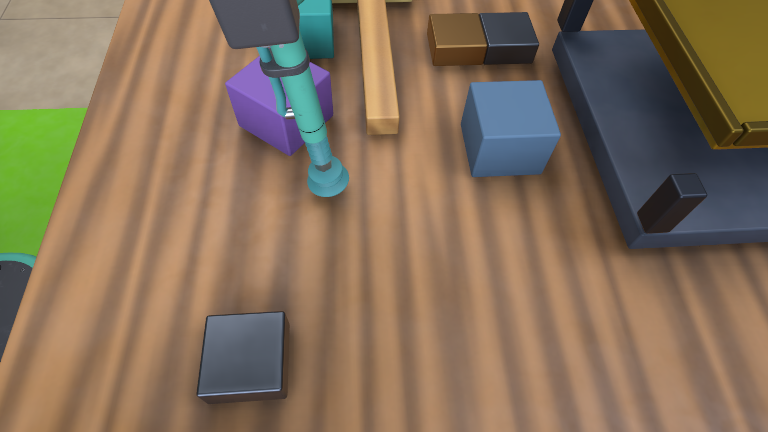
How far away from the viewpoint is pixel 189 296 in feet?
1.107

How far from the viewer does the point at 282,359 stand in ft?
0.962

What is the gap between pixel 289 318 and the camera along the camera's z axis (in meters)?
0.331

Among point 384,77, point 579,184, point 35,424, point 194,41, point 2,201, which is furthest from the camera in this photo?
point 2,201

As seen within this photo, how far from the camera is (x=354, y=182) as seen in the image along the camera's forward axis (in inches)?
15.50

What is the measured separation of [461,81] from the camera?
46.0cm

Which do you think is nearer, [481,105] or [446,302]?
[446,302]

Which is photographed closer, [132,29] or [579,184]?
[579,184]

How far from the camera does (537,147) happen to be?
0.371 m

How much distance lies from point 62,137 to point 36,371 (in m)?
1.335

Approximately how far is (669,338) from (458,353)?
14.7 centimetres

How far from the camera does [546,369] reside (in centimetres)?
31.8

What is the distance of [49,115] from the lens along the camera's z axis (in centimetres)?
143.6

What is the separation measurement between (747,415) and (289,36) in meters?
0.354

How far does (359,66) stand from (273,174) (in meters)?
0.148

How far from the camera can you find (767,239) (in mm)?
355

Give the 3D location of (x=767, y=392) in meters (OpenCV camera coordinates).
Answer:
(0.250, 0.115, 0.314)

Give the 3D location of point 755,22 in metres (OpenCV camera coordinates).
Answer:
(0.269, -0.140, 0.350)

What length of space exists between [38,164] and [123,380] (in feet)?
4.351

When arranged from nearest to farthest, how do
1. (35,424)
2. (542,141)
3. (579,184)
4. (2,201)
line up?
(35,424)
(542,141)
(579,184)
(2,201)

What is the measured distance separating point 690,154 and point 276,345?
33.8cm

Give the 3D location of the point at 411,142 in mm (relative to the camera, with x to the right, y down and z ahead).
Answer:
(24, -64, 418)

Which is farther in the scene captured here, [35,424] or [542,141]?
[542,141]
